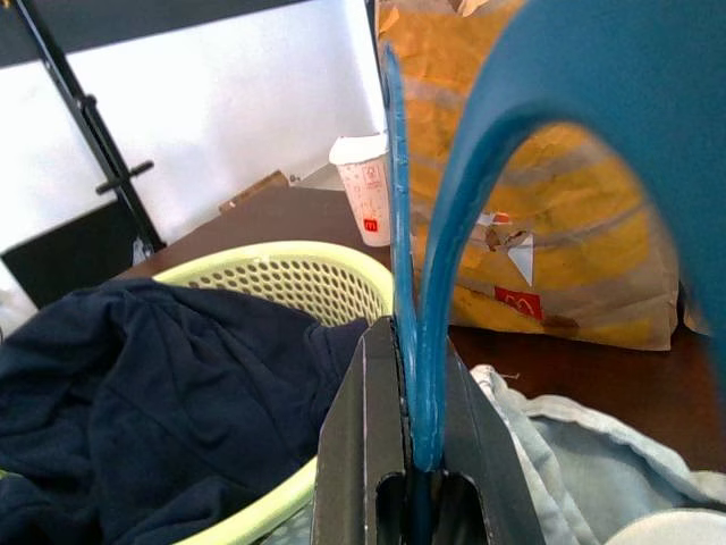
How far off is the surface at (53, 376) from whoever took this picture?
I'd say 348mm.
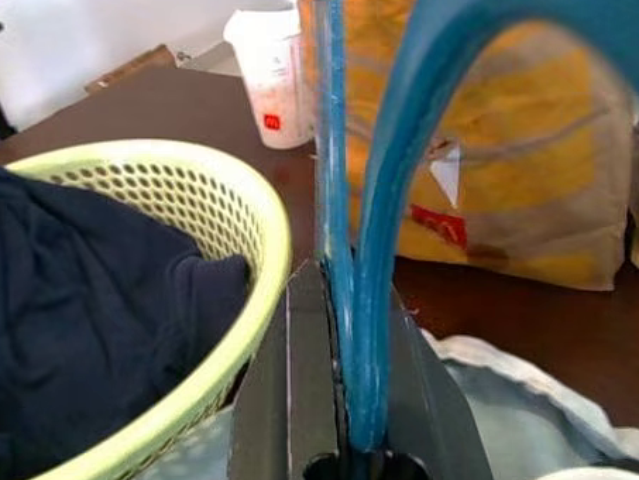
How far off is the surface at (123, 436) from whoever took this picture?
I'd say 222mm.
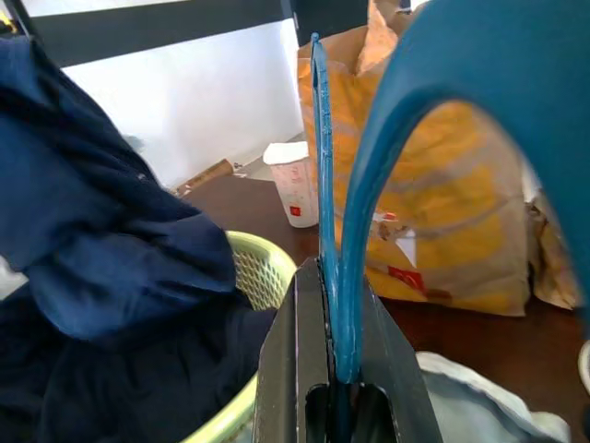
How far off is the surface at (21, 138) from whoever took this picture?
I'd say 275mm.
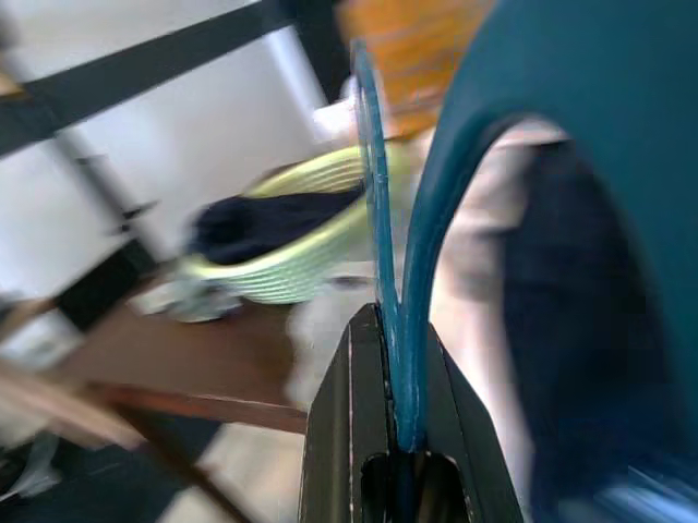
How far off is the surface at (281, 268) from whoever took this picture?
I'd say 399mm.
